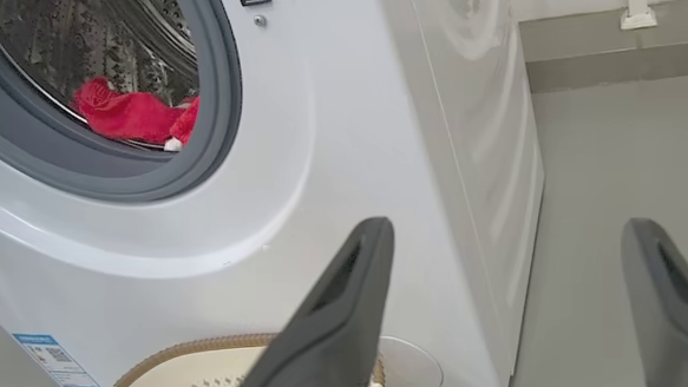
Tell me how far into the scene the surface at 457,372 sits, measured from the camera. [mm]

585

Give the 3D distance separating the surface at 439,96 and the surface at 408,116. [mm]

59

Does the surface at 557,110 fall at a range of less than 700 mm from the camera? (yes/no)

No

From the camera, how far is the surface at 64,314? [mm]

752

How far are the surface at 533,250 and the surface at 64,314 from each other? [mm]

591

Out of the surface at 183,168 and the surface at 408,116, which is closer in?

surface at 408,116

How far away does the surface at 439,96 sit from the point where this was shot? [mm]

469

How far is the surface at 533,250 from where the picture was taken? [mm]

812

